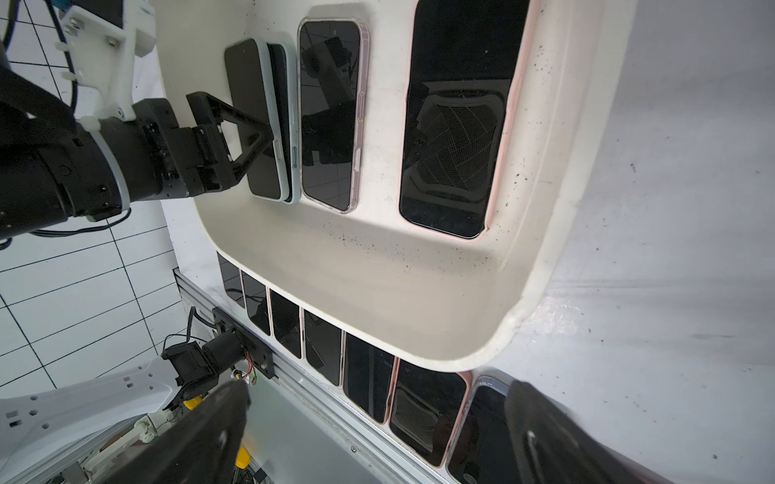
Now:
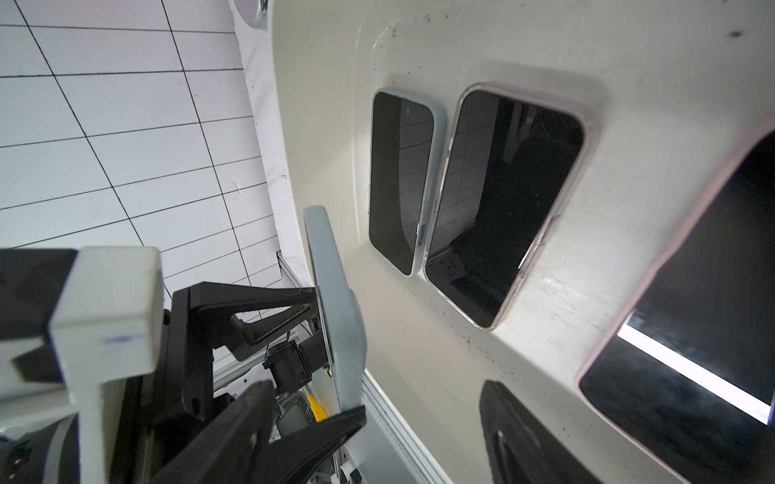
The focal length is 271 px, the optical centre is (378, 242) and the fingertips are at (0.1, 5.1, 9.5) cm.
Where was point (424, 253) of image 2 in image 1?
[300, 175]
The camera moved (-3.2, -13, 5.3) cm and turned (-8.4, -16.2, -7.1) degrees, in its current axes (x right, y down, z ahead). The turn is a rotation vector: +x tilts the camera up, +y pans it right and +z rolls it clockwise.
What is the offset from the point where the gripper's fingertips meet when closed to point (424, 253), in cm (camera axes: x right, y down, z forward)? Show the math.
Same point in image 1: (300, 175)
Lens distortion: small
Corrected for the turn = (300, 175) rotated by (8.4, 16.2, 7.1) degrees = (388, 129)
Disparity in y = 129 − 253 = -124 px
Pixels from centre = 129 − 242 = -113 px
Depth = (focal length × move down − pixels from centre × move ahead) / disparity = (271 × (-13) − (-113) × 5.3) / (-124) = (-3523 − (-598.9)) / (-124) = -2924.1 / (-124) = 23.6 cm
Right of the camera = (x − centre x) × depth / focal length = (424 − 378) × 23.6 / 271 = 4.0 cm
Down from the camera = (y − centre y) × depth / focal length = (253 − 242) × 23.6 / 271 = 1.0 cm
Offset = (right, down, depth) − fingertips = (4.0, 1.0, 23.6) − (0.1, 5.1, 9.5) = (3.9, -4.1, 14.1) cm
If I closed now, would that point be between the fingertips? no
